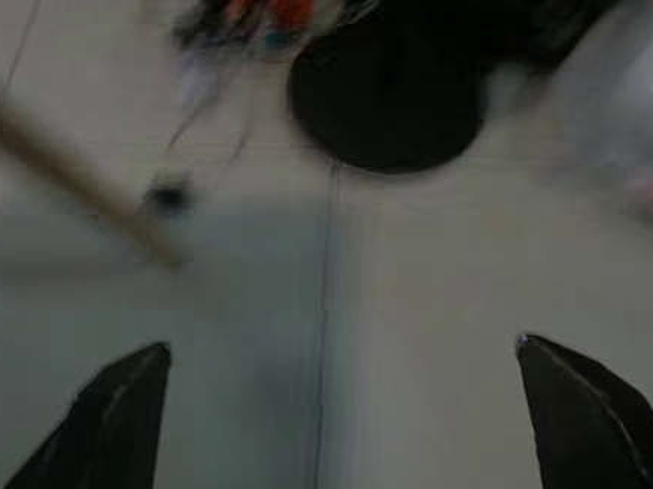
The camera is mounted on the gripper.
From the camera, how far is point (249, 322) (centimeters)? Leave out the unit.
86.1
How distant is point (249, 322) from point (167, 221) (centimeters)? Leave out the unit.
21.1
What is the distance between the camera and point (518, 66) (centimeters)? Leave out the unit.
106.3
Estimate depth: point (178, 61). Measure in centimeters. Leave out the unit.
109.8
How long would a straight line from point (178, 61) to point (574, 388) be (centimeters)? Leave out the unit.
110.4
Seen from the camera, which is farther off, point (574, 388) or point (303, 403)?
point (303, 403)
